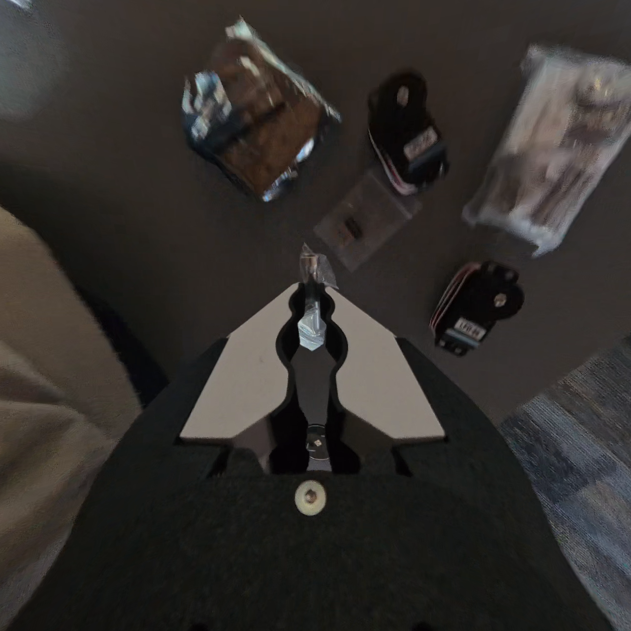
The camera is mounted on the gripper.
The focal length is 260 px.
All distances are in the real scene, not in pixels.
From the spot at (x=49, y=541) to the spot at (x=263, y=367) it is 6.4 in.
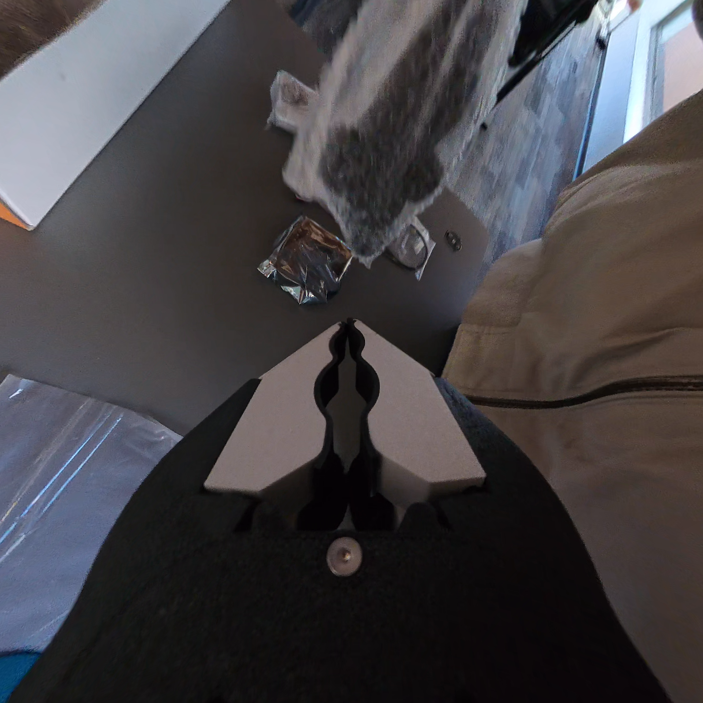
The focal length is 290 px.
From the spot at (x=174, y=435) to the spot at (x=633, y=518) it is 11.3 in.
